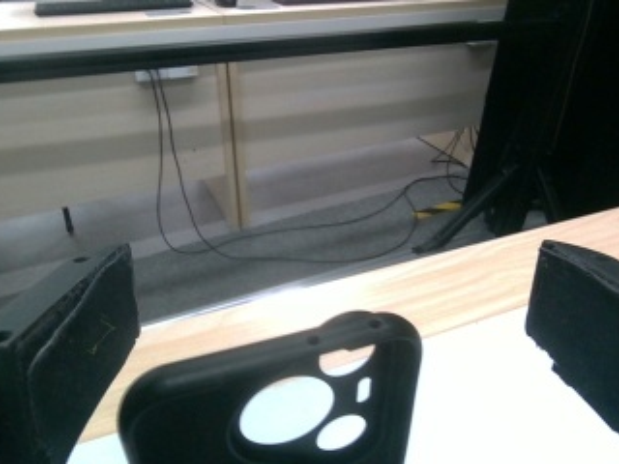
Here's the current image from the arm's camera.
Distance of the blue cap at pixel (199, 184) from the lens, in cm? not in frame
I want to know how far the point at (430, 260) is from the camera. Give it in cm. 42.8
Where in the image do you see a phone case, and how far from the camera (in cm)? (287, 401), 27.2 cm
